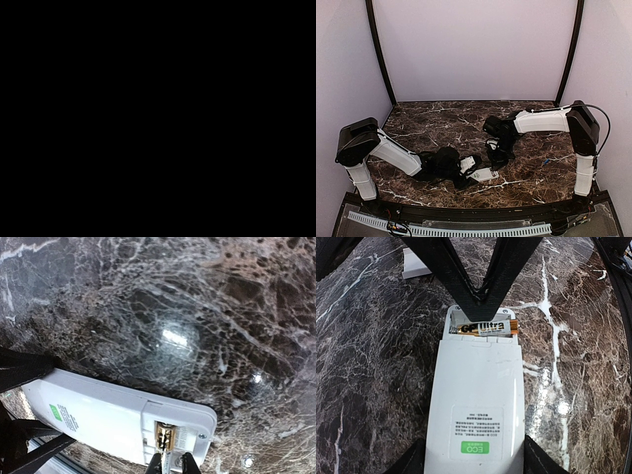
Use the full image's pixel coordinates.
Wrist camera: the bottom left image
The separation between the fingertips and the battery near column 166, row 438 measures 0.014 meters.
